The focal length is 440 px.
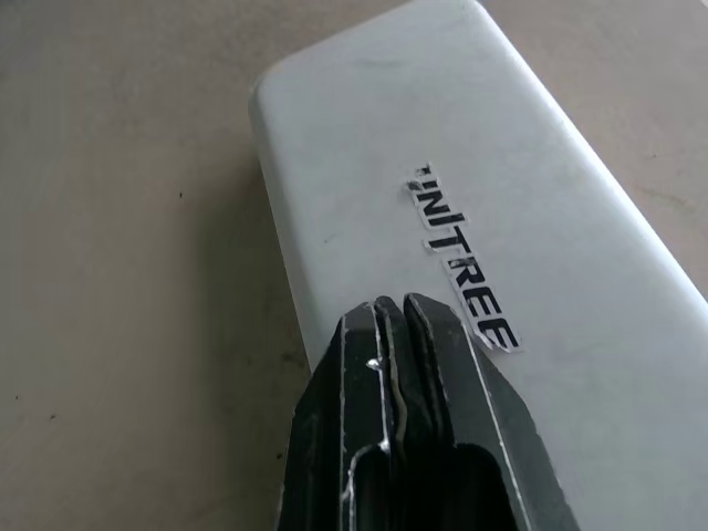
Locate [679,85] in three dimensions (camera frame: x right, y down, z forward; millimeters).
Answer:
(103, -58, 135)

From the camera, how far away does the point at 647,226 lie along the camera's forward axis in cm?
9.9

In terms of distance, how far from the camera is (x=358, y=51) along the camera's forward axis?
0.435ft

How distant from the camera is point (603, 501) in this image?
0.076 metres

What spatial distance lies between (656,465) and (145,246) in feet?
0.567

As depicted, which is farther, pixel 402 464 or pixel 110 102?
pixel 110 102

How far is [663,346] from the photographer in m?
0.085

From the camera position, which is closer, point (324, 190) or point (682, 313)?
point (682, 313)

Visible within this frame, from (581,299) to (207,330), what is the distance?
114 millimetres

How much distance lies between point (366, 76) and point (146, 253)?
10.9cm

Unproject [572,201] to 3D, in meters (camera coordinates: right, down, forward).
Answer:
(0.052, -0.015, 0.100)

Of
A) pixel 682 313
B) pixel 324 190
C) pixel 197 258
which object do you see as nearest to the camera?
pixel 682 313

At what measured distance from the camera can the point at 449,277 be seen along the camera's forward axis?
0.320 ft

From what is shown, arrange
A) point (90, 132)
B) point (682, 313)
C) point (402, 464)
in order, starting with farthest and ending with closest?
point (90, 132), point (682, 313), point (402, 464)

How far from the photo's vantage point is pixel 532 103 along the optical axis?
11.5 cm

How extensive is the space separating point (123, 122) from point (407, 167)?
169 millimetres

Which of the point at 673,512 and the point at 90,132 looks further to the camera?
the point at 90,132

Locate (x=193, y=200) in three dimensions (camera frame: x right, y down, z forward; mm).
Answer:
(-64, -27, 176)

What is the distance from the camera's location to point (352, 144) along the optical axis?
0.390 feet

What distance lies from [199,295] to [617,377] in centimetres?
12.8

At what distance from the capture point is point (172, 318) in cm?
15.5

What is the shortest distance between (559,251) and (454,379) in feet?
0.161

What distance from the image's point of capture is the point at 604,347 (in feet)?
0.284
